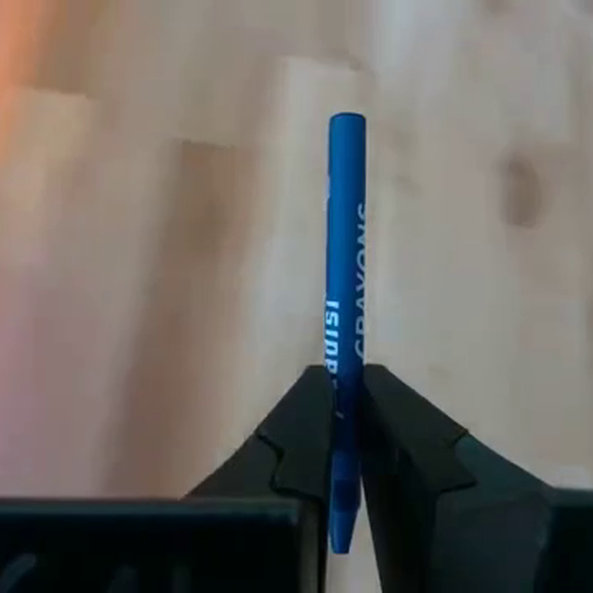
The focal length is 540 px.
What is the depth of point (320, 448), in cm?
7.1
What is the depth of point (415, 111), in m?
0.23
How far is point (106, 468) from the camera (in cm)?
18.8
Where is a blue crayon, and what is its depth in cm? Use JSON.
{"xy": [346, 211], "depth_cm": 9.5}
